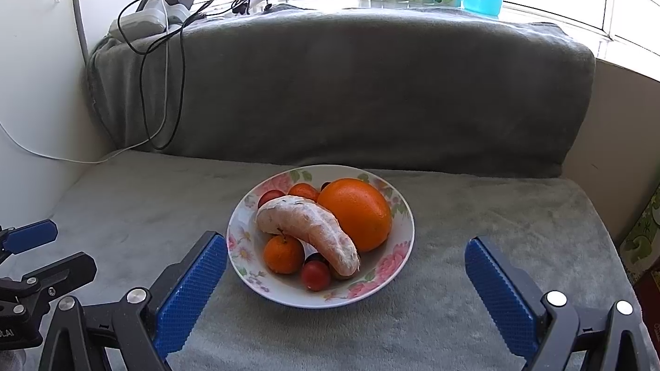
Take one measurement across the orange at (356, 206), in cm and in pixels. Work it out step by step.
True size ≈ 7.0 cm
Endpoints: (334, 181), (385, 240)
Size in pixels = sqrt((385 - 334)^2 + (240 - 181)^2) = 78 px
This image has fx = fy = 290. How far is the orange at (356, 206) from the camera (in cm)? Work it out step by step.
Distance from the camera = focal length * true size / size in pixels = 290 * 7.0 / 78 = 26.0 cm
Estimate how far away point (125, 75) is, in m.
0.37
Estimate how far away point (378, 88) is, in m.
0.34
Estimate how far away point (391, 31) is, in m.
0.30
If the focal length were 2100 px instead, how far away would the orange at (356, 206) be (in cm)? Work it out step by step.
Distance from the camera = focal length * true size / size in pixels = 2100 * 7.0 / 78 = 188.5 cm
